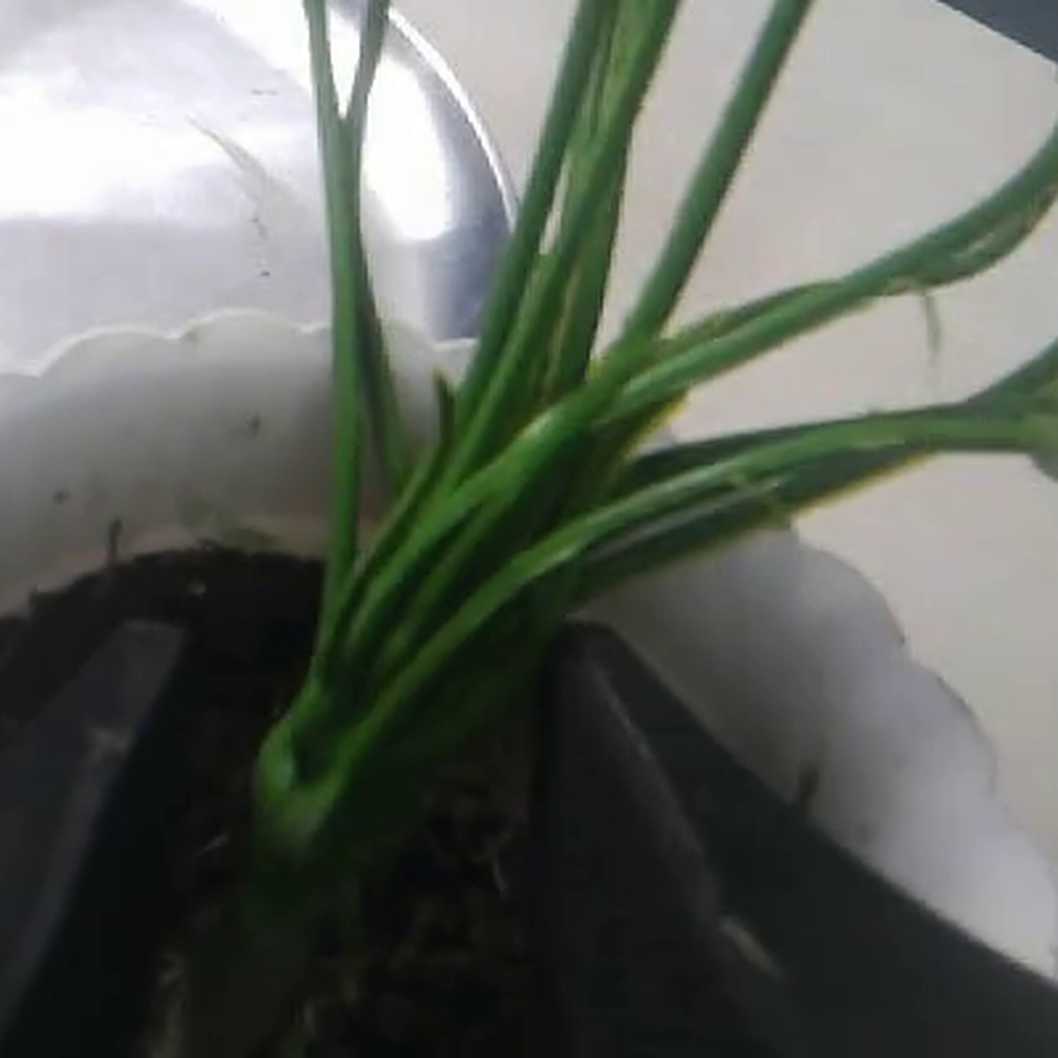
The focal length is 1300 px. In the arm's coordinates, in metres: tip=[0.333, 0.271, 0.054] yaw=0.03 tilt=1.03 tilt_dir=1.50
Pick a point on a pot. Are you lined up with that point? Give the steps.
Pot: pixel (144, 443)
Going straight down, the gripper lands at: (254, 960)
Error right in the picture ≈ -0.023 m
Error up in the picture ≈ 0.035 m
Picture right, in the arm's axes = (cos(yaw), sin(yaw)) = (cos(0.03), sin(0.03)) = (1.000, 0.030)
Picture up, in the arm's axes = (-sin(yaw), cos(yaw)) = (-0.030, 1.000)
Move = error right × picture right + error up × picture up = -0.023 × (1.000, 0.030) + 0.035 × (-0.030, 1.000) = (-0.024, 0.034) m
New position = tip + move = (0.333, 0.271) + (-0.024, 0.034) = (0.309, 0.305) m
Distance to move = √((-0.024)² + 0.034²) = 0.042 m
Lined up (within 0.02 m)? 0.042 ≥ 0.02, so no
